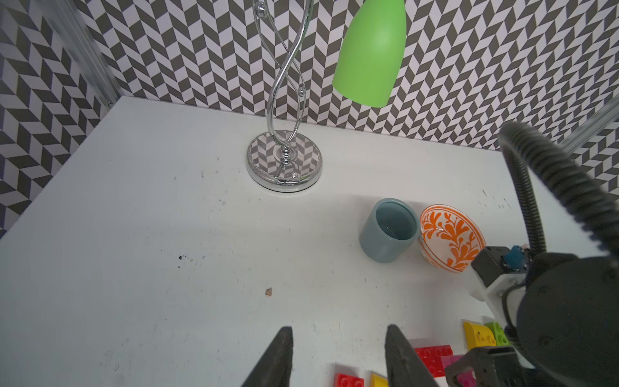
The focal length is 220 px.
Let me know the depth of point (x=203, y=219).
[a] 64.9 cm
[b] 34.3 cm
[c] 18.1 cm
b
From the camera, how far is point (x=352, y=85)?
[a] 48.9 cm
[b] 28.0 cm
b
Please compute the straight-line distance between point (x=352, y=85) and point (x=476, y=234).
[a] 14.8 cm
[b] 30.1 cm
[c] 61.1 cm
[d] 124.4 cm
b
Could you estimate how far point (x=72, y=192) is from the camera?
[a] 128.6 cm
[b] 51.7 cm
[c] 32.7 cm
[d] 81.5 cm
c
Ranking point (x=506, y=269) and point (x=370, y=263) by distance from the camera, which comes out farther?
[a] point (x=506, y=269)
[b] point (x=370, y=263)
b
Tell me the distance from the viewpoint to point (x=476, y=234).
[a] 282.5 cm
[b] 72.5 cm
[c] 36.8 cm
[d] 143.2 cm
c
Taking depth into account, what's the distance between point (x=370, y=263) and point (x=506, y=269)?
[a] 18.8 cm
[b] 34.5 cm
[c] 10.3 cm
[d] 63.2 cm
a
